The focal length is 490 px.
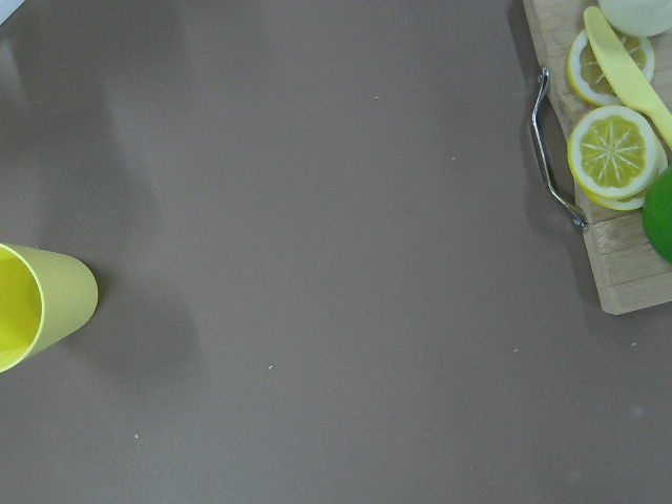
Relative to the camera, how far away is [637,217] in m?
0.33

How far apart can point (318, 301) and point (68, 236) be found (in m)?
0.19

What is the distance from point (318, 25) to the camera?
348 mm

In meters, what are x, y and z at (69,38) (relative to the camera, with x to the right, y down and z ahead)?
(-0.192, -0.156, 0.350)

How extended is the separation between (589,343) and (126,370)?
0.33 meters

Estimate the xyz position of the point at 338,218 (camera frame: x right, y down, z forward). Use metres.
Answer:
(0.001, -0.026, 0.348)

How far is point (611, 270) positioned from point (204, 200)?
0.28 metres

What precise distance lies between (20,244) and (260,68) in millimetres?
214

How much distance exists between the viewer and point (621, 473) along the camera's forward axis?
34.7 centimetres

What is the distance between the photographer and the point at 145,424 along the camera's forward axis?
351 mm

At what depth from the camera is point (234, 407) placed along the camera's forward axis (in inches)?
13.79

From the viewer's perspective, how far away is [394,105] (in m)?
0.35

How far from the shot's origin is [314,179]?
34.8 cm

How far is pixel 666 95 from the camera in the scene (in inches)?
13.02

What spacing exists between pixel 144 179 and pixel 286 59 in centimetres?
13.3

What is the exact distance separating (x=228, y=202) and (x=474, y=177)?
0.577ft

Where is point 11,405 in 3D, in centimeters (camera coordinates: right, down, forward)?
(-23.6, 10.9, 35.2)

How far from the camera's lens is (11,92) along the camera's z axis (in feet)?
1.15
